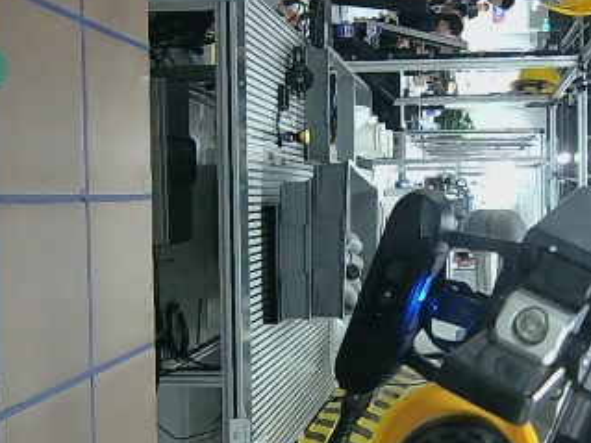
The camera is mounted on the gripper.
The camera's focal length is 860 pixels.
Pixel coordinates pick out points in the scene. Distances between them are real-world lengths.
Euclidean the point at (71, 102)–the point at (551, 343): 98 centimeters
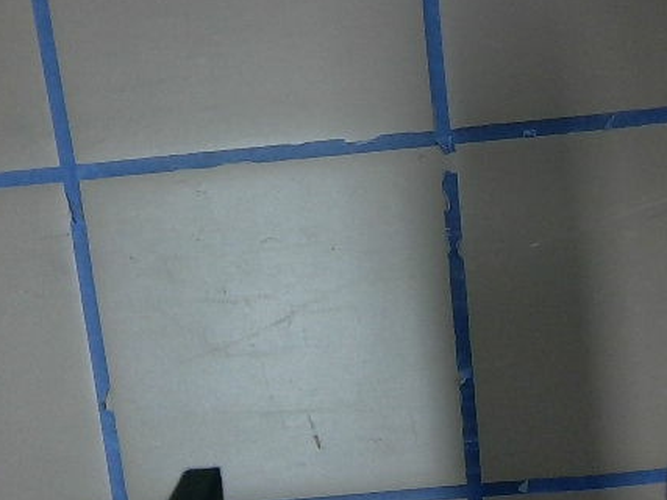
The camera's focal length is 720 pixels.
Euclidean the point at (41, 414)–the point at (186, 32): 27 centimeters
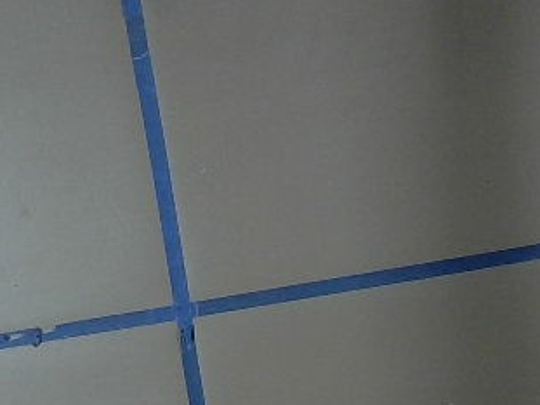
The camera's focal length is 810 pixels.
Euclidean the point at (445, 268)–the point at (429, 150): 7 centimeters
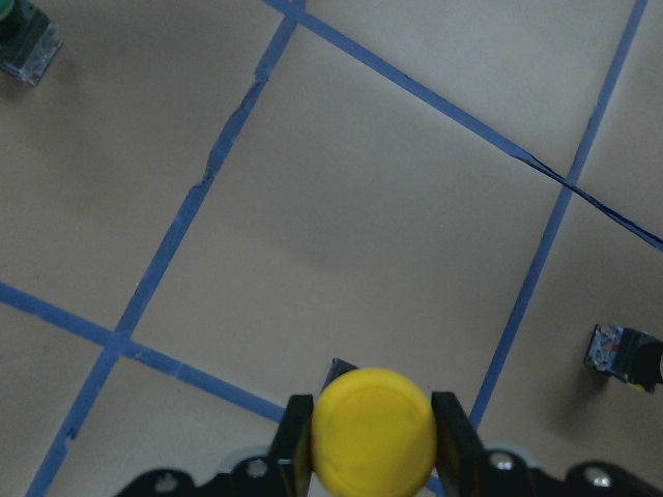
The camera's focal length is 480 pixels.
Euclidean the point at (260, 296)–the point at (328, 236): 6 centimeters
